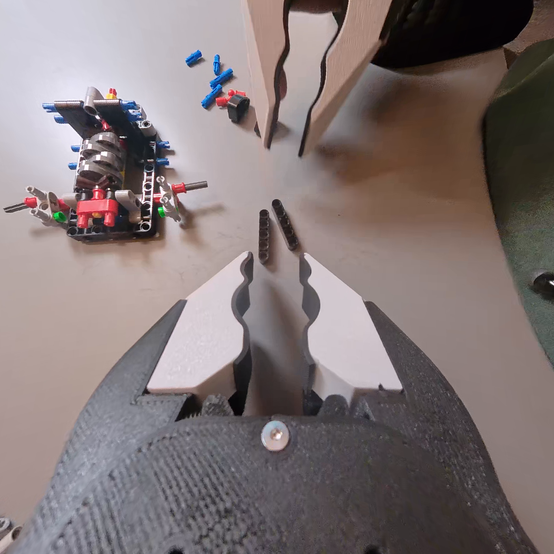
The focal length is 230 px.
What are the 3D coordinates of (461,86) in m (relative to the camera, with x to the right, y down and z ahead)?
(0.170, -0.176, 0.214)

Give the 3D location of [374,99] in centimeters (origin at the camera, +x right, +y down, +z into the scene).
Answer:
(8.7, -15.8, 20.7)

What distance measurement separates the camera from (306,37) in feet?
0.725

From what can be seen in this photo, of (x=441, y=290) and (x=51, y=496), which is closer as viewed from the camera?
(x=51, y=496)

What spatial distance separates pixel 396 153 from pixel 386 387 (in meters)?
0.200

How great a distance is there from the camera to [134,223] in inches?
6.46

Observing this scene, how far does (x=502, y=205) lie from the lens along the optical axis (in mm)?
181

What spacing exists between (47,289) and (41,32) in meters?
0.241

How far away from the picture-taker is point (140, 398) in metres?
0.061

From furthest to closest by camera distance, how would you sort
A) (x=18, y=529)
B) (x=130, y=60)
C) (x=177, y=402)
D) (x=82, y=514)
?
(x=130, y=60), (x=18, y=529), (x=177, y=402), (x=82, y=514)

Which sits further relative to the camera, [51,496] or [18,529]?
[18,529]

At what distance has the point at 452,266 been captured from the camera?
17.4cm

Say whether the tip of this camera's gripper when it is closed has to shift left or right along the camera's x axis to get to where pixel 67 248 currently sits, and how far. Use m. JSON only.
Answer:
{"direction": "left", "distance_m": 0.149}

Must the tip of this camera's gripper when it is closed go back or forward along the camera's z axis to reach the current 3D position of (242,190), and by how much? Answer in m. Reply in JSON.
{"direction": "forward", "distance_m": 0.029}

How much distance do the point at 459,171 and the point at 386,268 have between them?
0.110 metres

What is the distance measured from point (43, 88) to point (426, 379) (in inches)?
13.04

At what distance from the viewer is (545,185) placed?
16.0 cm

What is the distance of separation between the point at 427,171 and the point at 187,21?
0.261 meters

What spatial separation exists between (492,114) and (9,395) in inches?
15.82

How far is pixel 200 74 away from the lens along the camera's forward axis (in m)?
0.206

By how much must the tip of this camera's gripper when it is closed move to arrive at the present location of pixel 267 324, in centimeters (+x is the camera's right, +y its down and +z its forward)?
(-0.6, 4.7, 0.6)

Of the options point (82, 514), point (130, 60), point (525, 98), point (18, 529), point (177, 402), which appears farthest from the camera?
point (130, 60)

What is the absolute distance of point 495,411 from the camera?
0.495 ft

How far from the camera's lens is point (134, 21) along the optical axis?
217 millimetres

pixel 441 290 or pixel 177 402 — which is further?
pixel 441 290

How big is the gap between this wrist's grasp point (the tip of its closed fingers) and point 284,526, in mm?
127

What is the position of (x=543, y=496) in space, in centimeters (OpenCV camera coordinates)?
(16.1, 13.3, 14.0)
